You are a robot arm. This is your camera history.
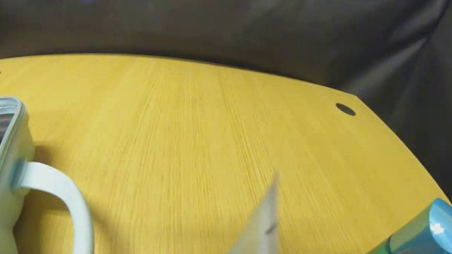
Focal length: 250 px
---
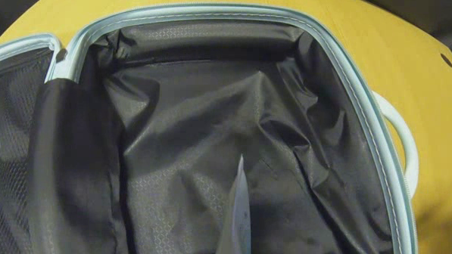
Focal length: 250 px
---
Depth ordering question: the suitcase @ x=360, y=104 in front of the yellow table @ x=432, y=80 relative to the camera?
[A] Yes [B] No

A

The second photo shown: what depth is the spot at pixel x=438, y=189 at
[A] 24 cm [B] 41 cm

A

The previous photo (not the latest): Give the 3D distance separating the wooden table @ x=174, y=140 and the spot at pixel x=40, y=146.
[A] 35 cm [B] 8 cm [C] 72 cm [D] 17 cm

D

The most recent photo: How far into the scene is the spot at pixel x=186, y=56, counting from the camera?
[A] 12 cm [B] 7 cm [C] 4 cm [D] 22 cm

D

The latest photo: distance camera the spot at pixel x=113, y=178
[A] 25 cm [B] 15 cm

B

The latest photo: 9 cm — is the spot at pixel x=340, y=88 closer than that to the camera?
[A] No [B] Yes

A

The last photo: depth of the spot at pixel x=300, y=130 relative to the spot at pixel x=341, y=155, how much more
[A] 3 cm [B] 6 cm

A

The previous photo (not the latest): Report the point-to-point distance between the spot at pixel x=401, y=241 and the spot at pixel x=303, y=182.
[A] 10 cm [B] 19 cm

B

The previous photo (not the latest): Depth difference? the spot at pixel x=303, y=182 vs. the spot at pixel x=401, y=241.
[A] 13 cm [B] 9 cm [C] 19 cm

C

